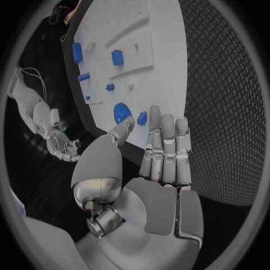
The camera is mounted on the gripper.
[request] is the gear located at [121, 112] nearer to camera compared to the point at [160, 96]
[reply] no
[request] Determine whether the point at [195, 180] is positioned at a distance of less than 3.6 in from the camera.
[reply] no
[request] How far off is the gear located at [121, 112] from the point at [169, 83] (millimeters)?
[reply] I get 114 mm.
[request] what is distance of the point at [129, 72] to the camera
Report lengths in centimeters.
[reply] 13.1 cm, roughly.
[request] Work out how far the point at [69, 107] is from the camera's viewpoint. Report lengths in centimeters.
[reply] Somewhere near 76.7 cm.
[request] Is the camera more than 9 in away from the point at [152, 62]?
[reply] no
